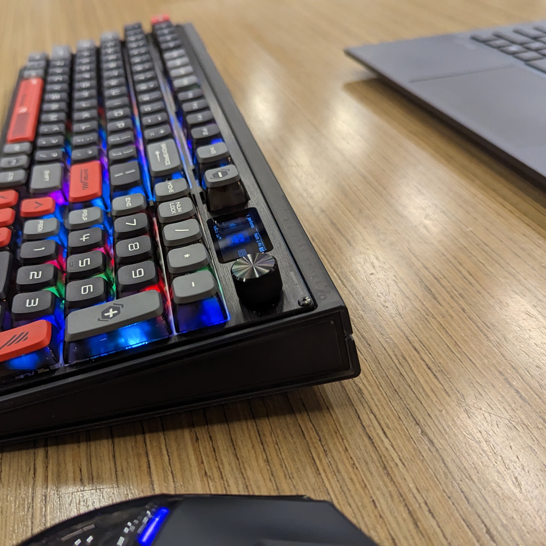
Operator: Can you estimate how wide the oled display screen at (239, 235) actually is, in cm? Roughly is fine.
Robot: Measured across, the oled display screen at (239, 235) comes to 2 centimetres.
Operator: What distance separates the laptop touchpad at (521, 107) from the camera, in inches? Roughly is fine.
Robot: In this image, the depth of the laptop touchpad at (521, 107) is roughly 13 inches.
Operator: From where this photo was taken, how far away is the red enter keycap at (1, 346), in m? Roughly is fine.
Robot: The camera is separated from the red enter keycap at (1, 346) by 0.21 metres.
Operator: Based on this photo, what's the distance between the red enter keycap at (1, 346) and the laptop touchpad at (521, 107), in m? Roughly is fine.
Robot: Measured point to point, the red enter keycap at (1, 346) and the laptop touchpad at (521, 107) are 0.26 metres apart.
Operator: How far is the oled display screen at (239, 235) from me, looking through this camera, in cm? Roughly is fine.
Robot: The oled display screen at (239, 235) appears at a camera distance of 24 centimetres.
